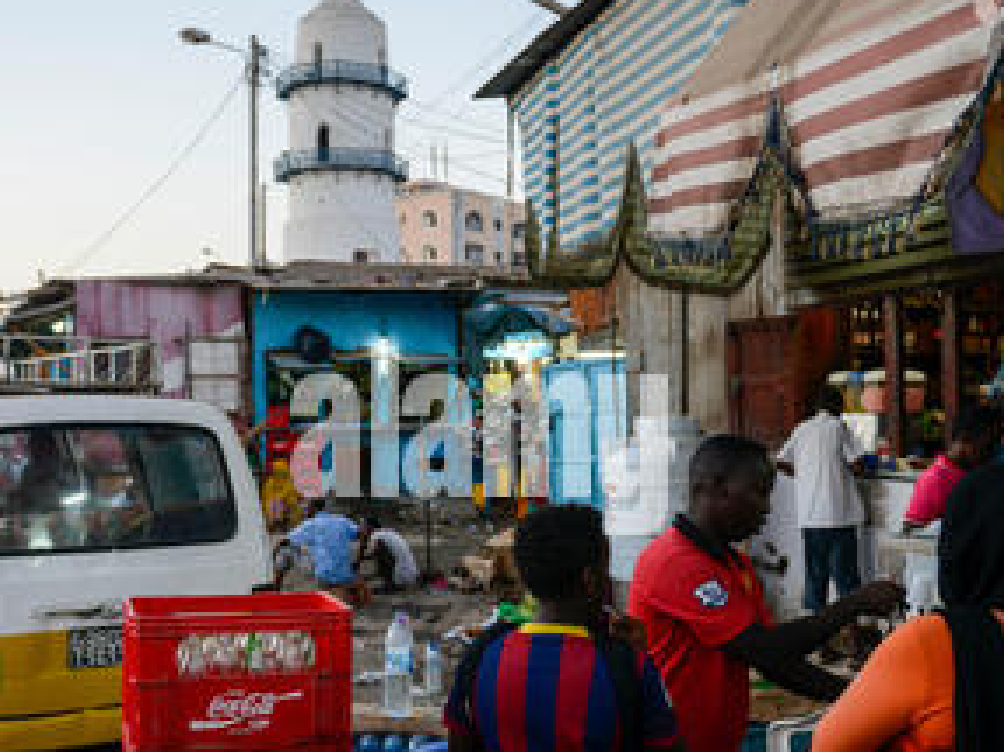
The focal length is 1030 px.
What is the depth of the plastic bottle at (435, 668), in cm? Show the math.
Opposite edges: (436, 641), (432, 696)
Real size ~ 26.7 cm
Size in the image = sqrt((436 - 432)**2 + (696 - 641)**2) = 55 px
Distance = focal length * real size / size in the image = 1030 * 26.7 / 55 = 500.0 cm
